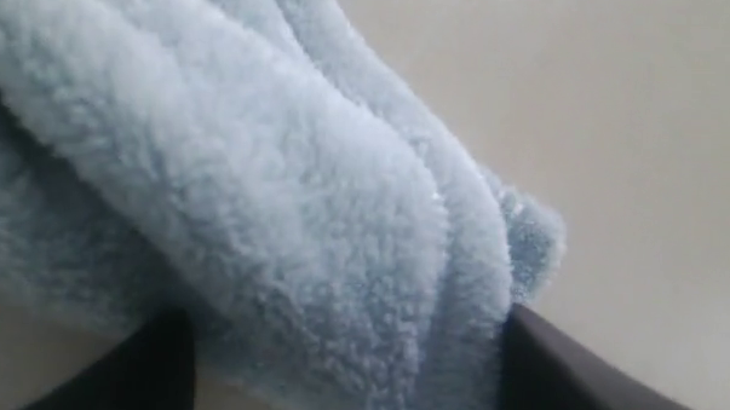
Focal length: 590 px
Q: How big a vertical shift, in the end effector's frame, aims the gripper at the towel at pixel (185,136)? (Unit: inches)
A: Up: 2.0 inches.
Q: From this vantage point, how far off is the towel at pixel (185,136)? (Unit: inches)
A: About 3.5 inches.
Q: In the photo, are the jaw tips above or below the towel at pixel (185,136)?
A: Below.
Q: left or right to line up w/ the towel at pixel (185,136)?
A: Left.
